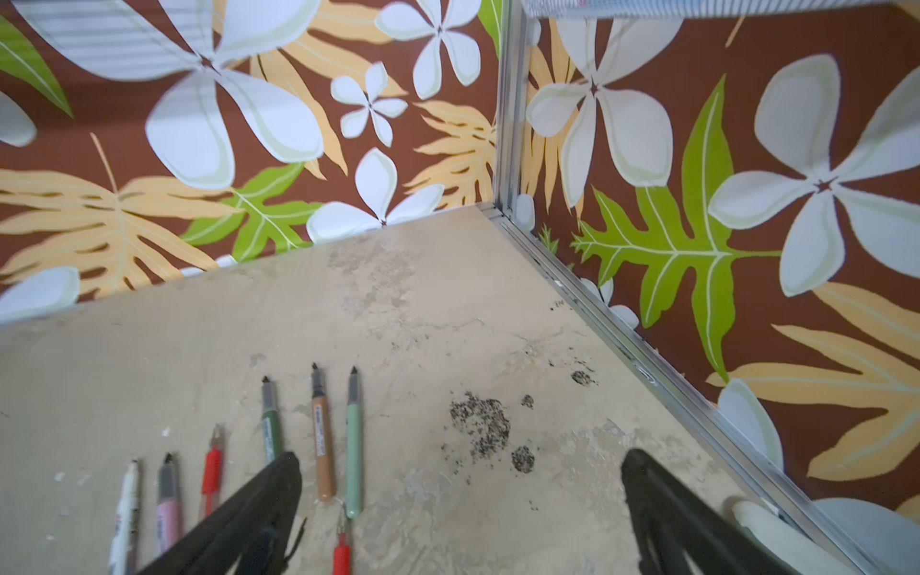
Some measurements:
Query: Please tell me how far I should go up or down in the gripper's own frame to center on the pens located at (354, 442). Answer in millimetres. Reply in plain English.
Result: Move 134 mm down.
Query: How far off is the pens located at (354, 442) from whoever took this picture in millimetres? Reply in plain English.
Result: 262 mm from the camera.
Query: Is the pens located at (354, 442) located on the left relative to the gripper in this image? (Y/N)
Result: Y
